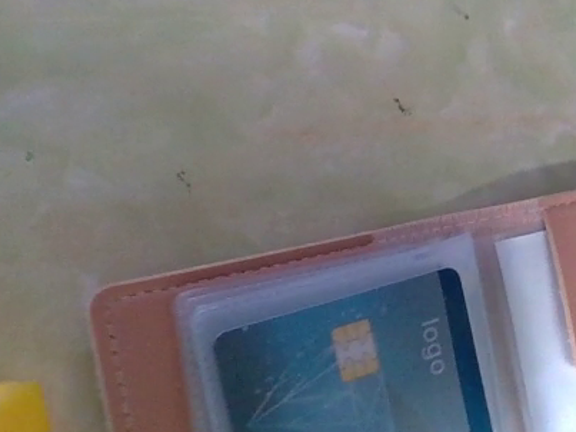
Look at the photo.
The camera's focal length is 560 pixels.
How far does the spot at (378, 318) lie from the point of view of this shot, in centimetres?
11.6 centimetres

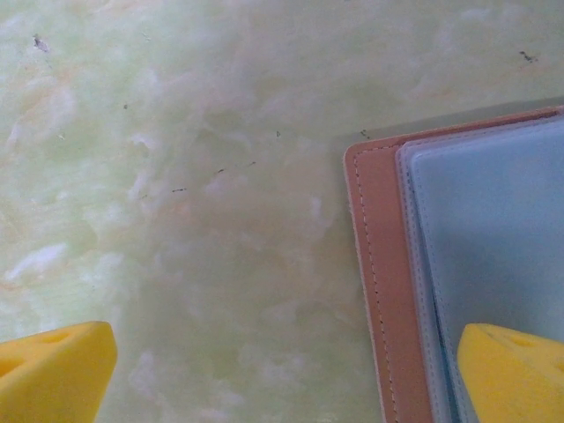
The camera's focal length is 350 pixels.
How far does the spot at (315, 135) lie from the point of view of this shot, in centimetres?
11.6 centimetres

